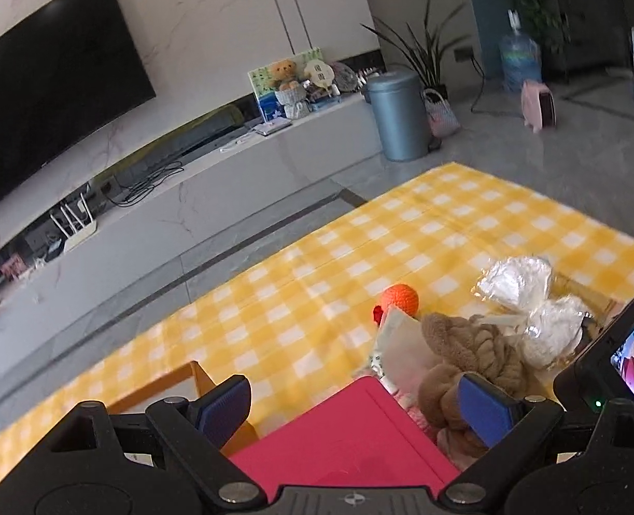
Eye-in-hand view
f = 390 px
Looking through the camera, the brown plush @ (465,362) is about 10.0 inches away.
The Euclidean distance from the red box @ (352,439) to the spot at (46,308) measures 69.6 inches.
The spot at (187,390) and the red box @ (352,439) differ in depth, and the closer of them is the red box @ (352,439).
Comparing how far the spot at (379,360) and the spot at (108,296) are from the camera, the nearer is the spot at (379,360).
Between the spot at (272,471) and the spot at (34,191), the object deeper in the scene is the spot at (34,191).
